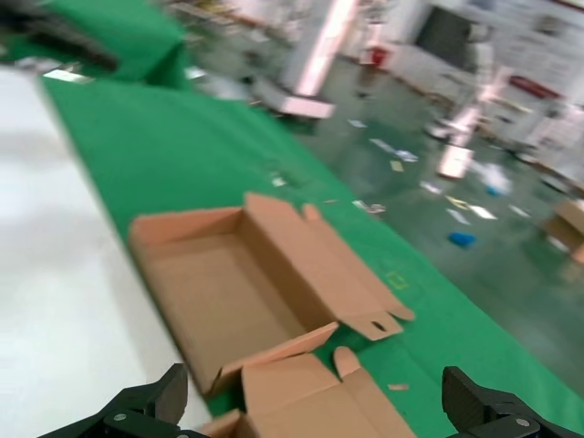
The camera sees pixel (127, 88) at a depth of 0.85 meters.
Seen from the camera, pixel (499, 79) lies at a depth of 4.62 meters.
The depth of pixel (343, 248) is 0.70 meters.
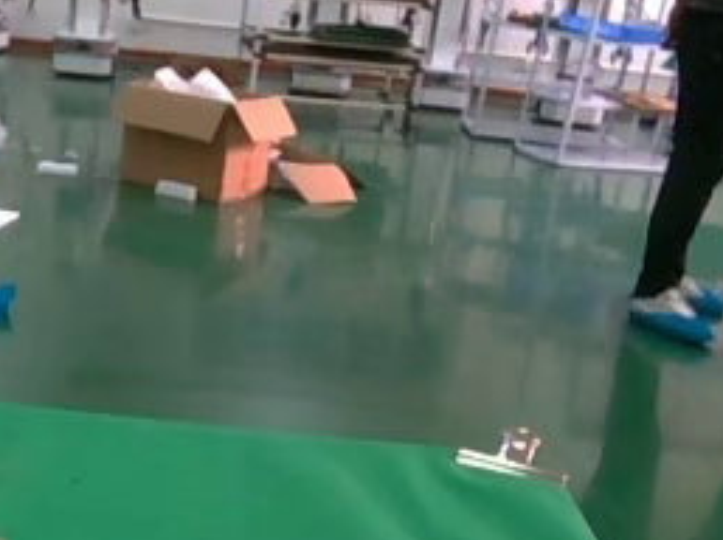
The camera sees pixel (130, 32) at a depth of 6.36 meters.
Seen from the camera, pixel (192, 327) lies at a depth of 3.09 meters.
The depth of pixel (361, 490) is 0.74 meters.
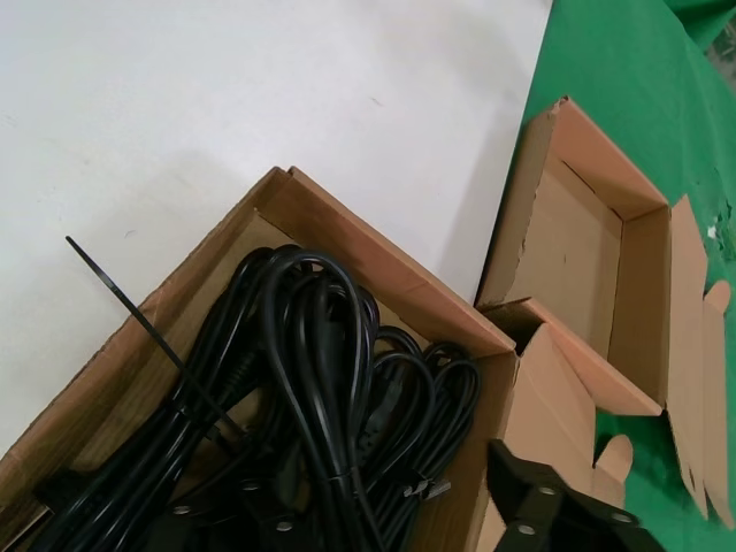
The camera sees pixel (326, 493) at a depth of 0.17 meters.
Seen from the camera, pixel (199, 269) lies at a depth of 0.22 meters.
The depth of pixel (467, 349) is 0.30 meters.
